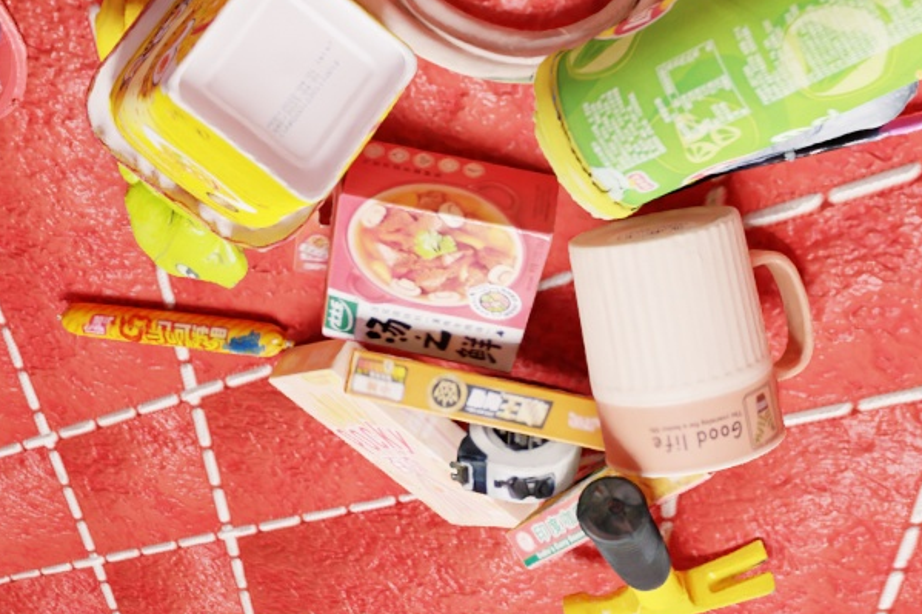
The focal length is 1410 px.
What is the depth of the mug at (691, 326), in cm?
64.9
